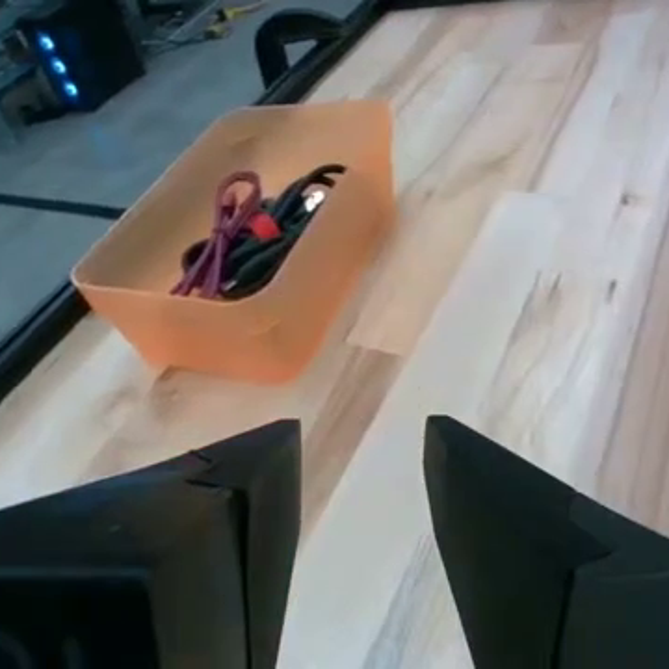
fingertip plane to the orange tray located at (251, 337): 179 mm
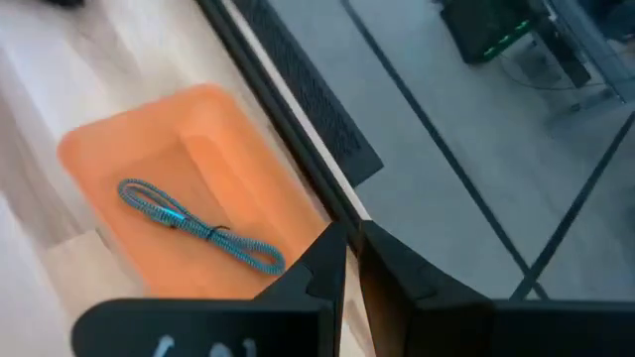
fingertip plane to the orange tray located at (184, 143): 186 mm
